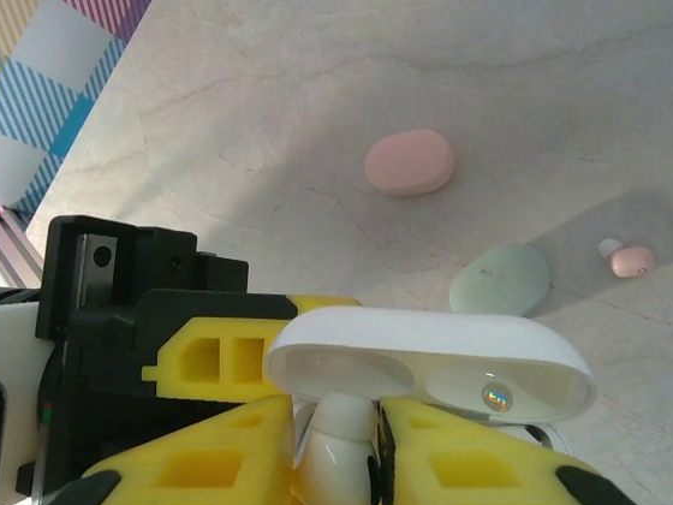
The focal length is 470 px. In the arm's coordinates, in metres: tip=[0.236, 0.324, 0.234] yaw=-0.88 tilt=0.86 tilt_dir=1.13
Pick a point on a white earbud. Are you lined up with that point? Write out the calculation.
White earbud: pixel (340, 463)
Spot straight below the gripper: (336, 420)
Gap right in the picture ≈ 0.003 m
Gap up in the picture ≈ -0.008 m
Picture right, in the arm's axes = (cos(yaw), sin(yaw)) = (cos(-0.88), sin(-0.88)) = (0.637, -0.771)
Picture up, in the arm's axes = (-sin(yaw), cos(yaw)) = (0.771, 0.637)
Move = gap right * picture right + gap up * picture up = 0.003 * (0.637, -0.771) + (-0.008) * (0.771, 0.637) = (-0.004, -0.007) m
Target = tip + move = (0.236, 0.324) + (-0.004, -0.007) = (0.232, 0.317) m
Distance to move = sqrt((-0.004)^2 + (-0.007)^2) = 0.008 m
Lined up (within 0.02 m)? 0.008 < 0.02, so yes
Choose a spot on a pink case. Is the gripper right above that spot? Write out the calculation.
Pink case: pixel (409, 162)
Spot straight below the gripper: (336, 420)
Gap right in the picture ≈ -0.039 m (as if seen from straight overhead; perspective puts the point's pixel right of the landing spot)
Gap up in the picture ≈ 0.150 m
Picture right, in the arm's axes = (cos(yaw), sin(yaw)) = (cos(-0.88), sin(-0.88)) = (0.637, -0.771)
Picture up, in the arm's axes = (-sin(yaw), cos(yaw)) = (0.771, 0.637)
Move = gap right * picture right + gap up * picture up = -0.039 * (0.637, -0.771) + 0.150 * (0.771, 0.637) = (0.091, 0.126) m
Target = tip + move = (0.236, 0.324) + (0.091, 0.126) = (0.327, 0.450) m
Distance to move = sqrt(0.091^2 + 0.126^2) = 0.155 m
Lined up (within 0.02 m)? 0.155 >= 0.02, so no
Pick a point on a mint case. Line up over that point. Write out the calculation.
Mint case: pixel (500, 279)
Spot straight below the gripper: (336, 420)
Gap right in the picture ≈ 0.009 m
Gap up in the picture ≈ 0.065 m
Picture right, in the arm's axes = (cos(yaw), sin(yaw)) = (cos(-0.88), sin(-0.88)) = (0.637, -0.771)
Picture up, in the arm's axes = (-sin(yaw), cos(yaw)) = (0.771, 0.637)
Move = gap right * picture right + gap up * picture up = 0.009 * (0.637, -0.771) + 0.065 * (0.771, 0.637) = (0.056, 0.034) m
Target = tip + move = (0.236, 0.324) + (0.056, 0.034) = (0.292, 0.358) m
Distance to move = sqrt(0.056^2 + 0.034^2) = 0.066 m
Lined up before moving (within 0.02 m)? 0.066 >= 0.02, so no
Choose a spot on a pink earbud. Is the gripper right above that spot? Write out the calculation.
Pink earbud: pixel (631, 261)
Spot straight below the gripper: (336, 420)
Gap right in the picture ≈ 0.077 m
Gap up in the picture ≈ 0.070 m
Picture right, in the arm's axes = (cos(yaw), sin(yaw)) = (cos(-0.88), sin(-0.88)) = (0.637, -0.771)
Picture up, in the arm's axes = (-sin(yaw), cos(yaw)) = (0.771, 0.637)
Move = gap right * picture right + gap up * picture up = 0.077 * (0.637, -0.771) + 0.070 * (0.771, 0.637) = (0.103, -0.015) m
Target = tip + move = (0.236, 0.324) + (0.103, -0.015) = (0.339, 0.309) m
Distance to move = sqrt(0.103^2 + (-0.015)^2) = 0.104 m
Lined up (within 0.02 m)? 0.104 >= 0.02, so no
